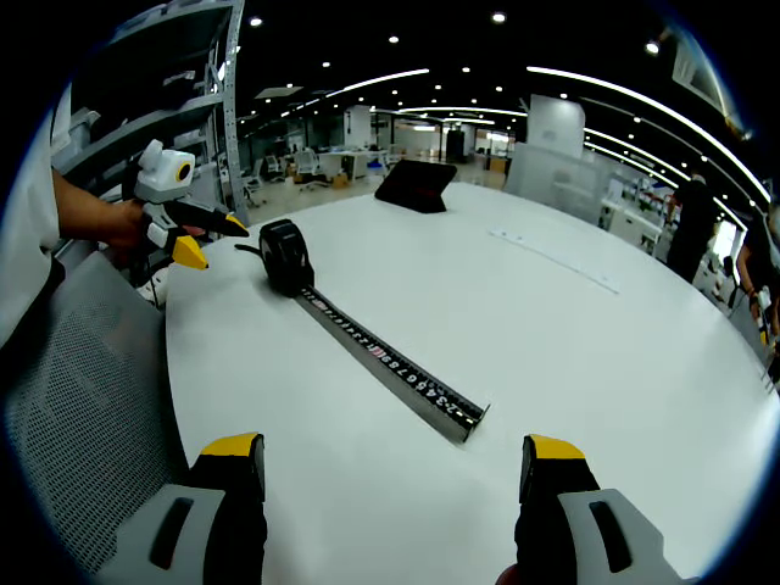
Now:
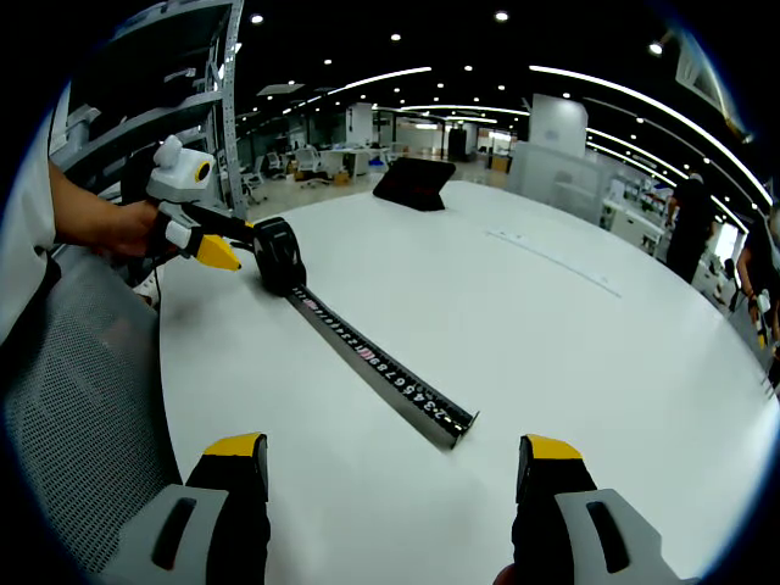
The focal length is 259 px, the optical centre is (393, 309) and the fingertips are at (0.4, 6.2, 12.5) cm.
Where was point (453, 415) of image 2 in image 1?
[464, 409]
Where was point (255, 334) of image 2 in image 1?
[261, 334]
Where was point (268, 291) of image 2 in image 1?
[276, 292]
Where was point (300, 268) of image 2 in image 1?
[308, 270]
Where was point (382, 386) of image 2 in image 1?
[394, 383]
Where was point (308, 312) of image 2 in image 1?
[318, 312]
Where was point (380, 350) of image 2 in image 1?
[391, 348]
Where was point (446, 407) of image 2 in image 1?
[457, 402]
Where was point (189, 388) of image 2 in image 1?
[197, 388]
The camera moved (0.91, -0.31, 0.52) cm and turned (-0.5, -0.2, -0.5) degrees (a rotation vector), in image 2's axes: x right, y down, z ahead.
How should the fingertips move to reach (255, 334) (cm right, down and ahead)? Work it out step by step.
Match in image 1: (261, 334)
Lens distortion: too large to triangulate
Depth ≈ 23.8 cm
Right of the camera ≈ -14.1 cm
Down from the camera ≈ 2.6 cm
From the fingertips = (right, down, depth) − fingertips = (-14.1, 2.6, 23.8) − (0.4, 6.2, 12.5) = (-14.5, -3.6, 11.3) cm
If I closed now, would that point be between the fingertips? no
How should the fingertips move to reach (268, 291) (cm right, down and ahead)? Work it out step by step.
Match in image 1: (276, 292)
Lens distortion: small
With the camera's turn undone = (276, 292) rotated by (0.5, 0.2, 0.5) degrees = (277, 289)
Parallax in x = 277 − 268 = 9 px, too small to triangulate
Depth ≈ 30.0 cm
Right of the camera ≈ -15.7 cm
Down from the camera ≈ -2.2 cm
From the fingertips = (right, down, depth) − fingertips = (-15.7, -2.2, 30.0) − (0.4, 6.2, 12.5) = (-16.1, -8.4, 17.5) cm
If I closed now, would that point be between the fingertips? no
